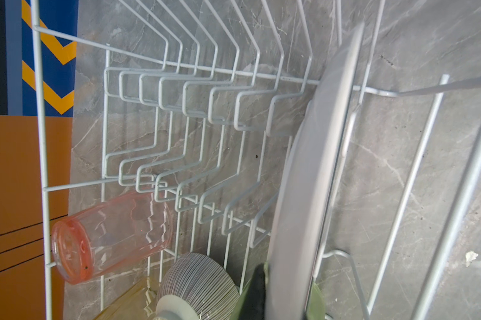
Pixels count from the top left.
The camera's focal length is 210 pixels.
The width of the pink tumbler at (105,238) is 67 millimetres.
The dish rack at (198,73) lies at a distance from the pink tumbler at (105,238) of about 196 millimetres.
